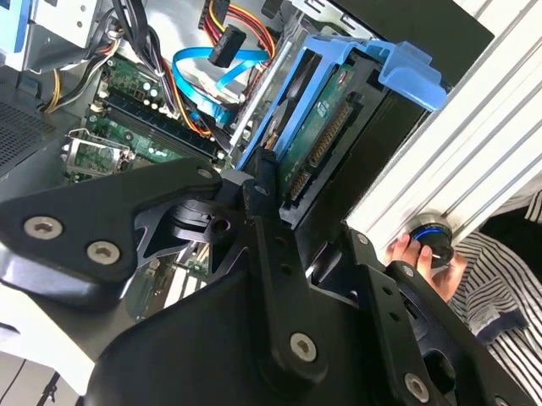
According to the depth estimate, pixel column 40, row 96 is thirty-nine centimetres from the camera.
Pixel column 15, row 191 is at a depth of thirty-two centimetres.
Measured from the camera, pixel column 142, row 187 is nine centimetres away.
